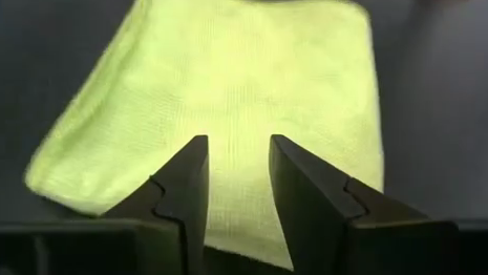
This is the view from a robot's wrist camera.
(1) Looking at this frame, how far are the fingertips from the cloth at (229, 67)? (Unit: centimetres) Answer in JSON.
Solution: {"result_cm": 10.0}
